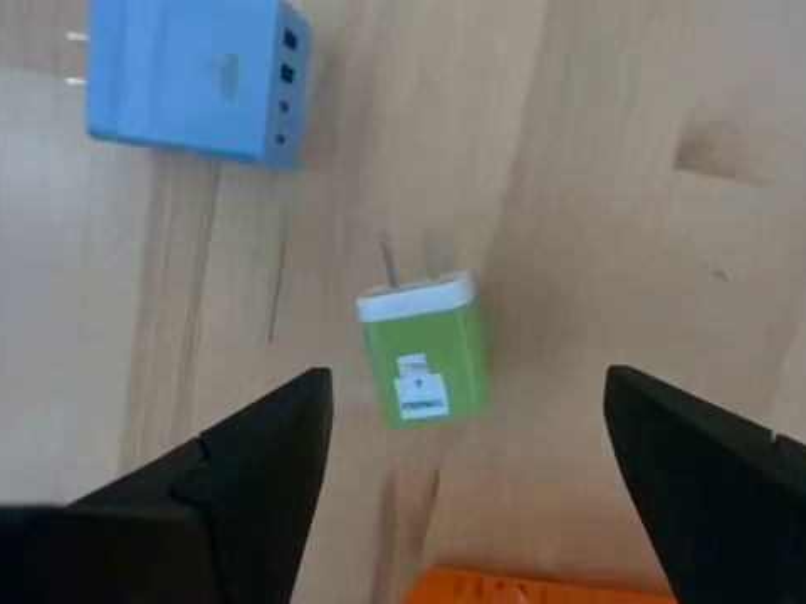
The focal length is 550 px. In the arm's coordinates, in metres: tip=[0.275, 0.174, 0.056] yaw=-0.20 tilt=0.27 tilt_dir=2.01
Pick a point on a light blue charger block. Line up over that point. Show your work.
Light blue charger block: at (192, 84)
Spot straight below the gripper: (488, 345)
Offset right in the picture ≈ -0.081 m
Offset up in the picture ≈ 0.071 m
Picture right, in the arm's axes = (cos(yaw), sin(yaw)) = (cos(-0.20), sin(-0.20)) = (0.980, -0.199)
Picture up, in the arm's axes = (-sin(yaw), cos(yaw)) = (0.199, 0.980)
Move = offset right * picture right + offset up * picture up = -0.081 * (0.980, -0.199) + 0.071 * (0.199, 0.980) = (-0.065, 0.086) m
New position = tip + move = (0.275, 0.174) + (-0.065, 0.086) = (0.210, 0.260) m
Distance to move = sqrt((-0.065)^2 + 0.086^2) = 0.108 m
Lined up already (within 0.02 m)? 0.108 >= 0.02, so no
